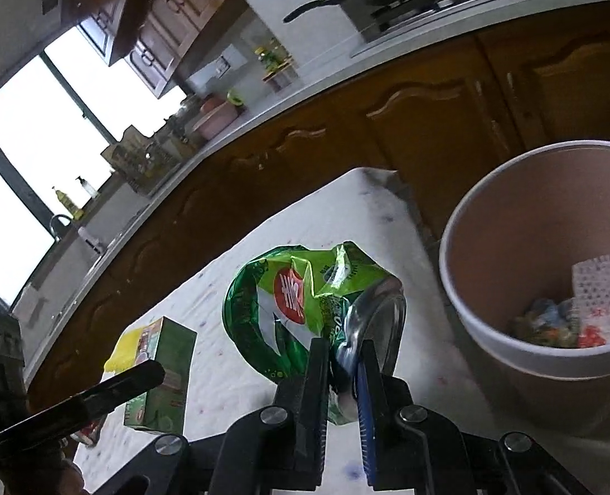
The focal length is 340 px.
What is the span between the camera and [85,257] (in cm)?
171.7

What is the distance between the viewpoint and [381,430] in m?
0.07

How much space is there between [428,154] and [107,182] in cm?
180.2

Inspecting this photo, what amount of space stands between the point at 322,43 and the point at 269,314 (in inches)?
46.94

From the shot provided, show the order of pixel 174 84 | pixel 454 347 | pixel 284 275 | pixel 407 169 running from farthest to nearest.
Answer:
pixel 174 84 > pixel 407 169 > pixel 454 347 > pixel 284 275

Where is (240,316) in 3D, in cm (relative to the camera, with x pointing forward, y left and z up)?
(16.3, 3.2, -3.3)

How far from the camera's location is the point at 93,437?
1.464ft

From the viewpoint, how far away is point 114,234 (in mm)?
1783

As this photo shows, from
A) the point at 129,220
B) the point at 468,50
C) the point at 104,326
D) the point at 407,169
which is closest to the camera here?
the point at 468,50

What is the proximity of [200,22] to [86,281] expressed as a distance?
130.1 centimetres

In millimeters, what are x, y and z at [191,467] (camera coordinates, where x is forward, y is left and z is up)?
(64, 27, -50)

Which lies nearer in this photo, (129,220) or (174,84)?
(129,220)

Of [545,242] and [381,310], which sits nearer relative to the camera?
[381,310]

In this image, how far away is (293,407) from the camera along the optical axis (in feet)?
0.27

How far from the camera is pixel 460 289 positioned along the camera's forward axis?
225 mm

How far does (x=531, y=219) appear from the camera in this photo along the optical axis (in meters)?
0.28

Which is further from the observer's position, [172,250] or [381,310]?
[172,250]

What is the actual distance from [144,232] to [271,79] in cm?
89.5

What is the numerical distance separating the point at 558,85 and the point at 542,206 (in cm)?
41.2

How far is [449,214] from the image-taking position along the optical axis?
92.6 cm

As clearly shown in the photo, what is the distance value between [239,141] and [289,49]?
0.42 m

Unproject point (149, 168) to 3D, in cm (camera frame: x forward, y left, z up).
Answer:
(177.2, 88.5, 45.0)

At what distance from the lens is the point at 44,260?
5.267ft
